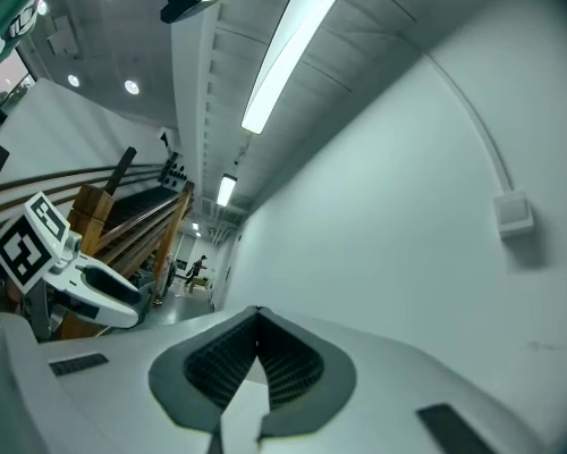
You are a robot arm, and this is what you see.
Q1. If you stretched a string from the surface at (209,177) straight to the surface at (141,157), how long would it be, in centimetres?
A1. 167.2 cm.

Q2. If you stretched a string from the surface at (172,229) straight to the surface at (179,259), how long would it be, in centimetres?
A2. 152.5 cm.

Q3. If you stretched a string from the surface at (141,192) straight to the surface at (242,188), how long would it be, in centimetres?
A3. 242.1 cm.

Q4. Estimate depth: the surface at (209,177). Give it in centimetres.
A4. 287.3 cm.

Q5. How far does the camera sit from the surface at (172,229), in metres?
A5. 2.401 m.

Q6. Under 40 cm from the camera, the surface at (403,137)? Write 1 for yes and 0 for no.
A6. 0

